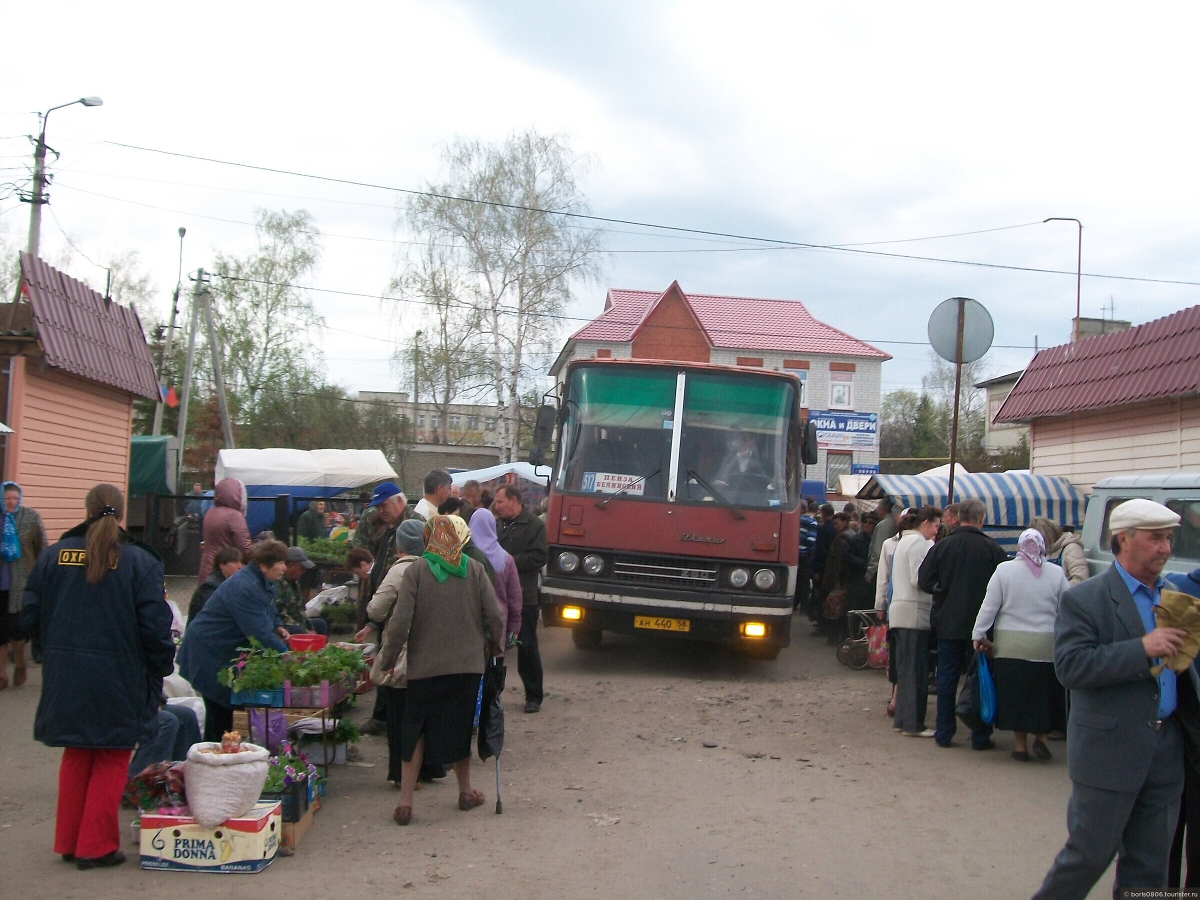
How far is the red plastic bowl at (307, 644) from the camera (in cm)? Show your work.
Edge pixels: (287, 644), (327, 640)
True size ≈ 27.4 cm
Apparent size = √((327 - 287)² + (644 - 640)²) = 40 px
Focal length ≈ 1070 px
Depth = focal length × true size / apparent size = 1070 × 27.4 / 40 = 733.0 cm
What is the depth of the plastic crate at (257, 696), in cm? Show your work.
Edge pixels: (230, 699), (284, 697)
True size ≈ 31.0 cm
Apparent size = √((284 - 230)² + (699 - 697)²) = 54 px
Depth = focal length × true size / apparent size = 1070 × 31.0 / 54 = 614.3 cm
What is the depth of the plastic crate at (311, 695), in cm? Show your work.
Edge pixels: (283, 696), (347, 693)
True size ≈ 37.6 cm
Apparent size = √((347 - 283)² + (696 - 693)²) = 64 px
Depth = focal length × true size / apparent size = 1070 × 37.6 / 64 = 628.6 cm
